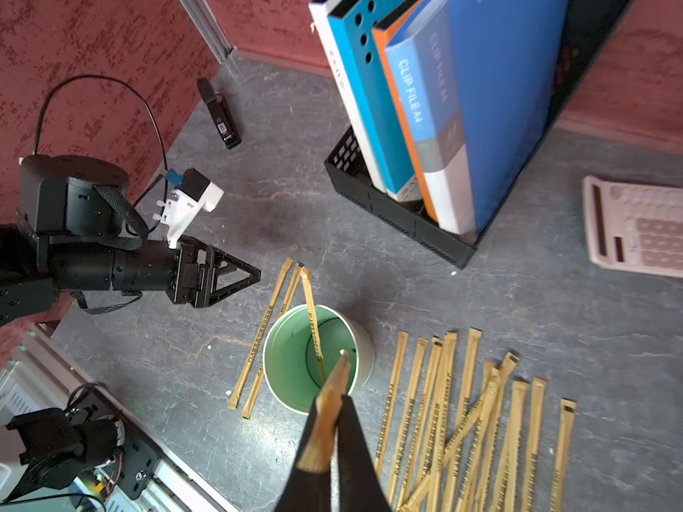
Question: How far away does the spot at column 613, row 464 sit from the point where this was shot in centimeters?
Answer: 35.3cm

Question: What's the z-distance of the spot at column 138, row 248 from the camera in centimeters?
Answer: 31.2cm

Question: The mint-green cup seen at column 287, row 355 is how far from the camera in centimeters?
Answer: 37.2cm

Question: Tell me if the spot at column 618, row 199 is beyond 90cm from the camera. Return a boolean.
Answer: False

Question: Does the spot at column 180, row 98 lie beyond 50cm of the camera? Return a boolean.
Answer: True

